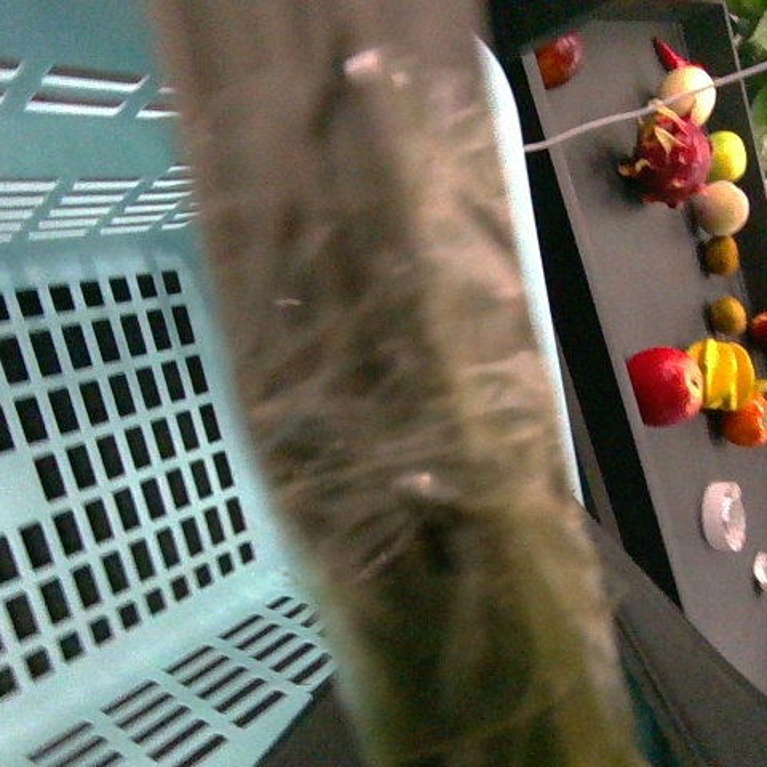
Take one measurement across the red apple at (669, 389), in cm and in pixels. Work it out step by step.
Actual span ~ 9.4 cm
Opposite edges: (658, 347), (679, 423)
Span in the image = sqrt((679 - 658)**2 + (423 - 347)**2) = 79 px
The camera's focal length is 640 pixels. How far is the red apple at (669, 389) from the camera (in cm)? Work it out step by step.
Distance = focal length * actual span / span in the image = 640 * 9.4 / 79 = 76.2 cm
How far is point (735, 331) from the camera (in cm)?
104.1
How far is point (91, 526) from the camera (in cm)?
30.0
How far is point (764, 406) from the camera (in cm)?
99.8
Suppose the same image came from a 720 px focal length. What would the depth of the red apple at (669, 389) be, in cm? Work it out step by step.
Distance = focal length * actual span / span in the image = 720 * 9.4 / 79 = 85.7 cm
